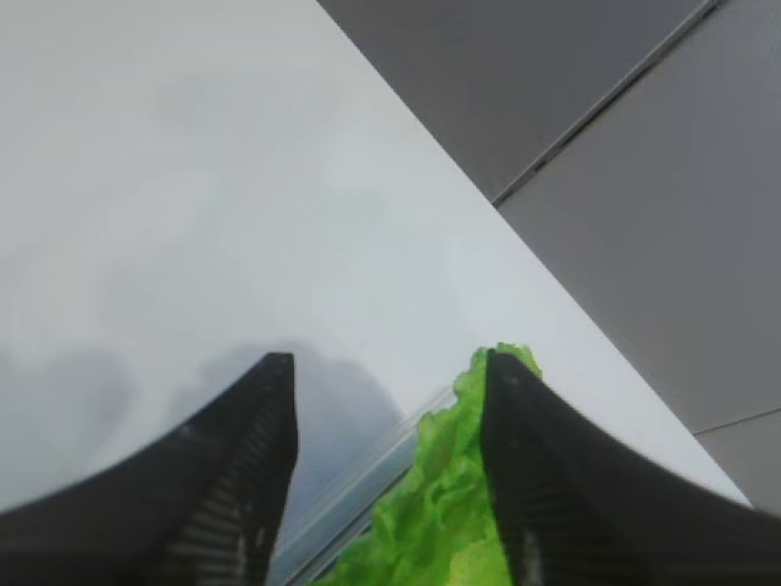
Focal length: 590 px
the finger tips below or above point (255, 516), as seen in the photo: above
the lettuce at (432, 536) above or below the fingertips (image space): below
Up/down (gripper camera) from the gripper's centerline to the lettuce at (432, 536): down
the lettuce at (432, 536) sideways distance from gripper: 1.0 cm right
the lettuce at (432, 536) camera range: 15.0 cm
